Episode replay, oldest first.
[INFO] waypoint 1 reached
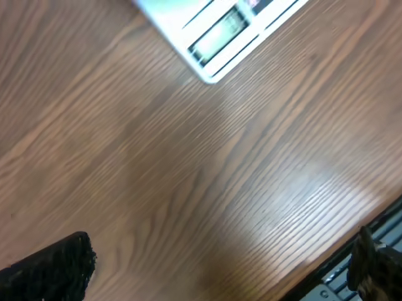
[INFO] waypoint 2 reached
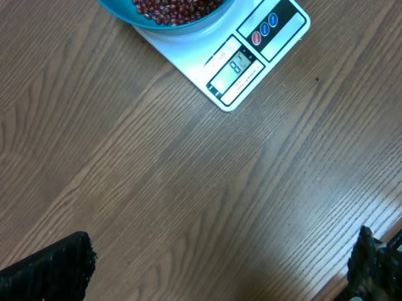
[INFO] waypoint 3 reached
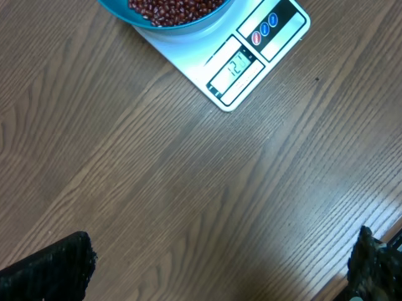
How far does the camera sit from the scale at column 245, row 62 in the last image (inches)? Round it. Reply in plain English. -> The distance from the camera to the scale at column 245, row 62 in the last image is 13 inches.
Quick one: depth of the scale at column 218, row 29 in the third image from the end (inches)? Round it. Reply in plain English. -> The scale at column 218, row 29 in the third image from the end lies at roughly 11 inches from the camera.
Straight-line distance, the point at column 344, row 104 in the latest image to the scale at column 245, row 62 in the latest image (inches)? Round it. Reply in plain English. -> A string stretched from the point at column 344, row 104 in the latest image to the scale at column 245, row 62 in the latest image would measure 5 inches.
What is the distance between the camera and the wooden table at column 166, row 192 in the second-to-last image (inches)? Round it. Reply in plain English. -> From the lens, the wooden table at column 166, row 192 in the second-to-last image is about 14 inches away.
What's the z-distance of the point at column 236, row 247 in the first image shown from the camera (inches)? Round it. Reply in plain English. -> From where the picture was taken, the point at column 236, row 247 in the first image shown is about 14 inches away.
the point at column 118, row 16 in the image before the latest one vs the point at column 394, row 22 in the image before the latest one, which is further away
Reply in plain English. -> Of the two, the point at column 118, row 16 in the image before the latest one and the point at column 394, row 22 in the image before the latest one, the farther is the point at column 394, row 22 in the image before the latest one.
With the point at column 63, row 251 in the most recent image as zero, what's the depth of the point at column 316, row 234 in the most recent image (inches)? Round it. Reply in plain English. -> The difference in camera distance, the point at column 316, row 234 in the most recent image minus the point at column 63, row 251 in the most recent image, is 10 inches.
